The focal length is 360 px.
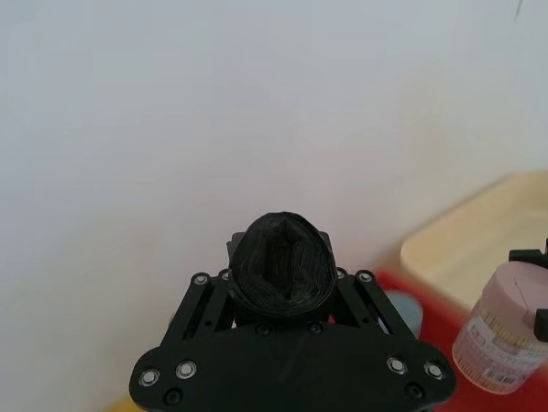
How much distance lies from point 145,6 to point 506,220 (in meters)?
0.57

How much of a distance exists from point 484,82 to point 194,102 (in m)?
0.38

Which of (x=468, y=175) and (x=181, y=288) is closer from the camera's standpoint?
(x=181, y=288)

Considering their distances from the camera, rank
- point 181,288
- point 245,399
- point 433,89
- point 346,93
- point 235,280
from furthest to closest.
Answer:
1. point 433,89
2. point 346,93
3. point 181,288
4. point 235,280
5. point 245,399

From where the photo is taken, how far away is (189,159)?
0.26 metres

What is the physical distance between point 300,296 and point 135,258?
0.17m

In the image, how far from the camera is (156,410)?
0.10 meters

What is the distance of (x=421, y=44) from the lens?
368mm

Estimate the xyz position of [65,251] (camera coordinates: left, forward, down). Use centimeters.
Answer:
(13.5, 23.0, 3.0)

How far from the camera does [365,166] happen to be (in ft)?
1.23

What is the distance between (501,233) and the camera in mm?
542

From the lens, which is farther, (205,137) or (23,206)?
(205,137)

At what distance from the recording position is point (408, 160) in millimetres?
416

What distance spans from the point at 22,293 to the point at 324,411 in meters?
0.21

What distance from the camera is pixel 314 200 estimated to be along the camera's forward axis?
35.0 centimetres

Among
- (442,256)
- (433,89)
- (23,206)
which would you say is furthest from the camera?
(442,256)

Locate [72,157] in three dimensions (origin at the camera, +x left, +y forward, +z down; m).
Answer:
(0.122, 0.216, -0.029)

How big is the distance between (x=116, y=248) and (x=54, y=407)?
135mm

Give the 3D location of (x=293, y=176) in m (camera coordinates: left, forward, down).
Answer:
(-0.018, 0.325, -0.026)

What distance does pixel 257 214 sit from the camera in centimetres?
31.5

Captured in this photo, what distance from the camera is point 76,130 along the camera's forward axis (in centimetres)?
21.2

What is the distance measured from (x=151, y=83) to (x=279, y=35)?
10.8 cm

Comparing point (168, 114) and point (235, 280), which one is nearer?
point (235, 280)
